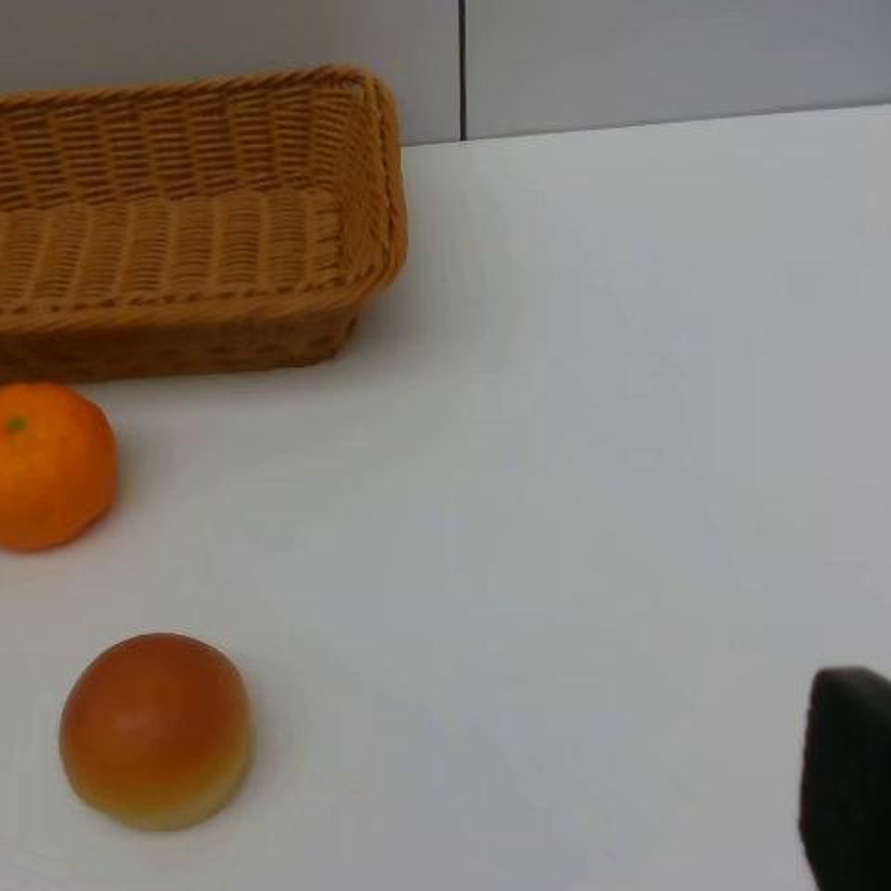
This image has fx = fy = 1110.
<question>Planning a pinch grasp on the red-orange fruit at (154, 726): how wide is it?
A. 62 millimeters B. 15 millimeters C. 7 millimeters D. 30 millimeters</question>
<answer>A.</answer>
<question>what's the real distance the tan basket at (88, 232) to the red-orange fruit at (154, 726)
A. 1252 millimeters B. 314 millimeters C. 627 millimeters</question>
<answer>B.</answer>
<question>Between the tan basket at (88, 232) and the red-orange fruit at (154, 726), which is further from where the shot was taken?
A. the tan basket B. the red-orange fruit</question>
<answer>A.</answer>
